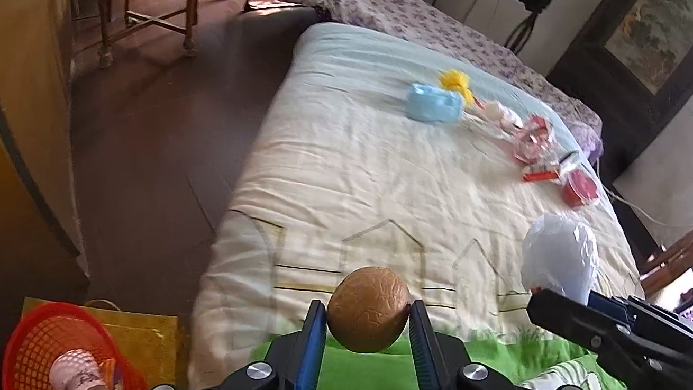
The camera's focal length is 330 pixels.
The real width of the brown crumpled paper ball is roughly 3 centimeters.
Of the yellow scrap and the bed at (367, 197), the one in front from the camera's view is the bed.
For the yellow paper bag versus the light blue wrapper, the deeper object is the yellow paper bag.
